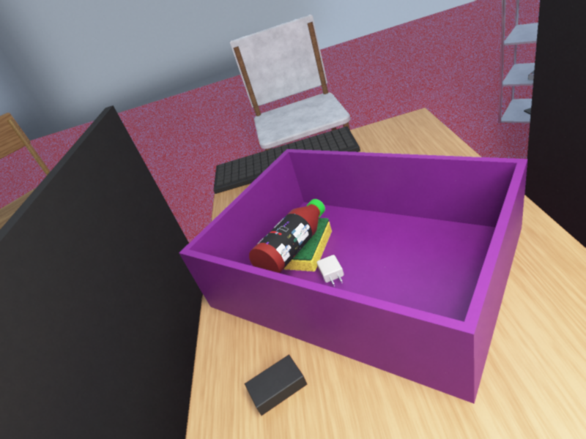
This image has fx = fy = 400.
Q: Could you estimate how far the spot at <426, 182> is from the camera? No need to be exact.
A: 0.63 m
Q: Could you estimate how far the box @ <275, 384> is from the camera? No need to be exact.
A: 0.48 m
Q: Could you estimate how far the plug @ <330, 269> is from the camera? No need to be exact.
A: 0.61 m
